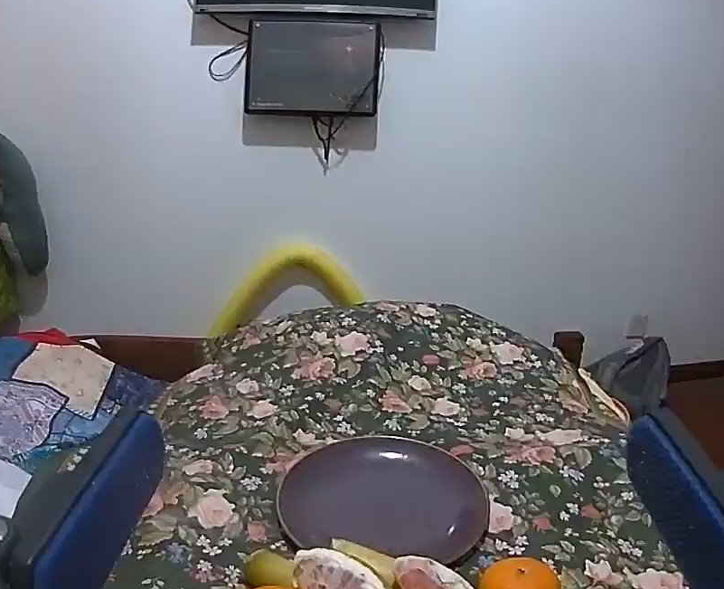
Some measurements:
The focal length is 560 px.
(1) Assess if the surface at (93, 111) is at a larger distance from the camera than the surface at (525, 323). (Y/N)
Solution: N
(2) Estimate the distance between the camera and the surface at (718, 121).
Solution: Estimated at 172 centimetres.
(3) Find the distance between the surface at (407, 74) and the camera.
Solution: Approximately 163 centimetres.
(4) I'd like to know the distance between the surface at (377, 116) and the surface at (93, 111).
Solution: Close to 93 centimetres.
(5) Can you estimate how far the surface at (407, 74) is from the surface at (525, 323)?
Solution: Approximately 94 centimetres.
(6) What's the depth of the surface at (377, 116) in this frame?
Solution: I'd estimate 166 centimetres.
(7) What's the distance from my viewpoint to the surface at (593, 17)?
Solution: 159 centimetres, roughly.
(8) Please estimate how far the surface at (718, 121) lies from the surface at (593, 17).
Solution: My estimate is 65 centimetres.
